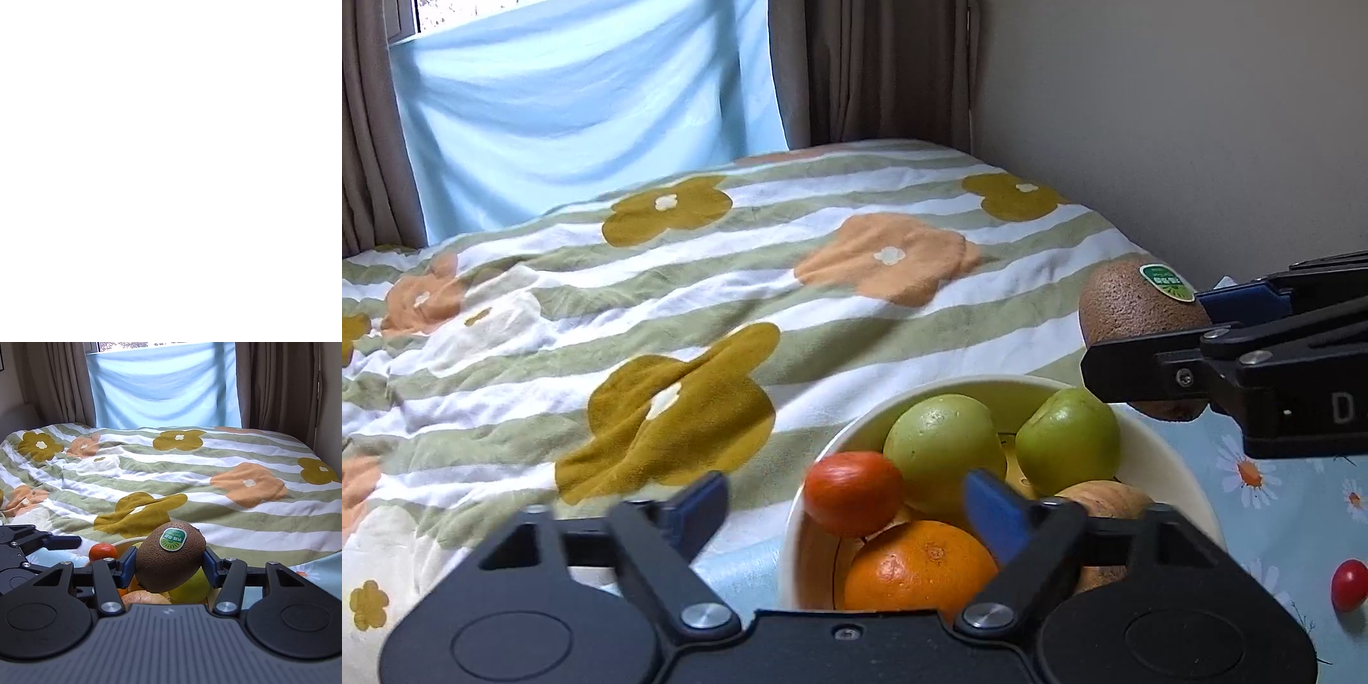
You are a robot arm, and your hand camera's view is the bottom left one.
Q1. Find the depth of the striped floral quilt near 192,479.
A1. 72.9 cm

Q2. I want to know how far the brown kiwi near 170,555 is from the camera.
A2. 12.0 cm

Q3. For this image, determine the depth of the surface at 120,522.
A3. 57.7 cm

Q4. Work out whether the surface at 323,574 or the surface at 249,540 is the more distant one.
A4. The surface at 249,540

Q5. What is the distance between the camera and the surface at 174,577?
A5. 12.1 cm

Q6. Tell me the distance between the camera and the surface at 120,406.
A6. 131.9 cm

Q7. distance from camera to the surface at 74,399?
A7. 117.4 cm

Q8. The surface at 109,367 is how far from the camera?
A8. 109.7 cm

